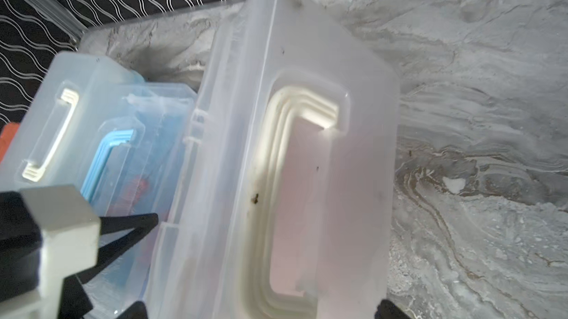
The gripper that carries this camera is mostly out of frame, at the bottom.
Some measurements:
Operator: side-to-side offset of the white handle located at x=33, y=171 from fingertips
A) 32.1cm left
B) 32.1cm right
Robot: A
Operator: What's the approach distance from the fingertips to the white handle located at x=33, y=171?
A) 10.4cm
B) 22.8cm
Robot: B
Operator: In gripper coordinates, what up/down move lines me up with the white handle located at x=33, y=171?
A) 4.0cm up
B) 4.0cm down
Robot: B
